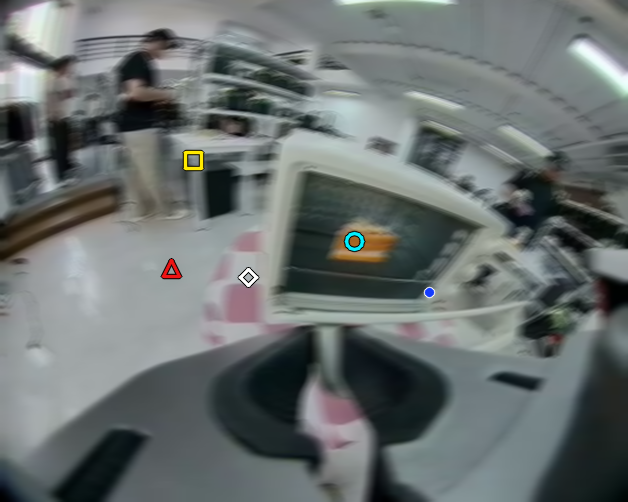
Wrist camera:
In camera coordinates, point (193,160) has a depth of 1.091 m.
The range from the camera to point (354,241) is 0.295 m.
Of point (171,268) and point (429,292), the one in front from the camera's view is point (429,292).
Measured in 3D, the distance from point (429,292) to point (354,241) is 0.222 m.
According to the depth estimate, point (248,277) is 0.347 m from the camera.
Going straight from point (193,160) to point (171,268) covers 0.815 m.
